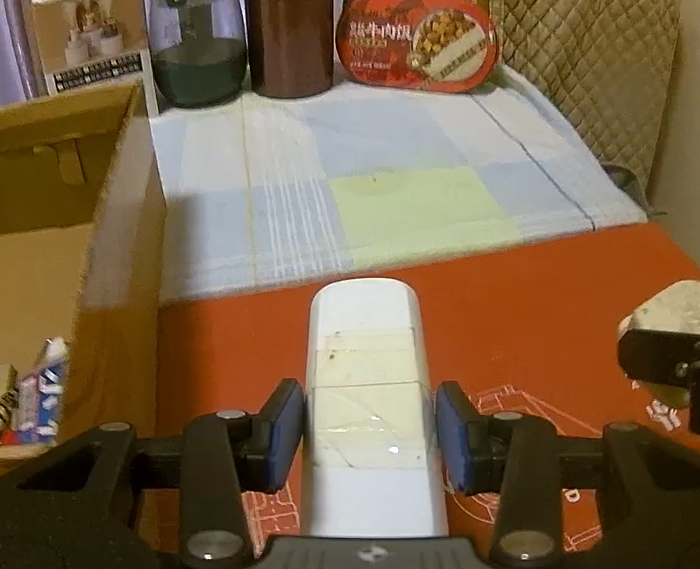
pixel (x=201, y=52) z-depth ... 22.7 inches
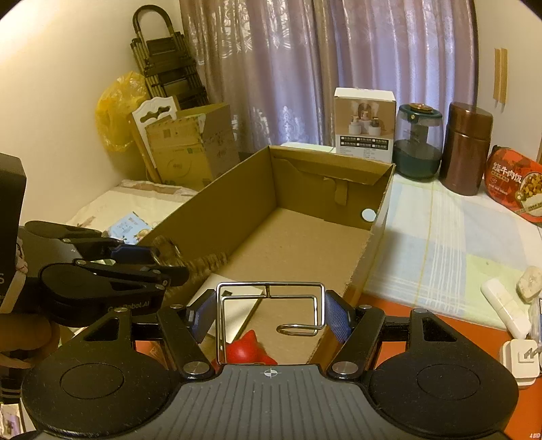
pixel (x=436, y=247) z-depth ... 13.7 inches
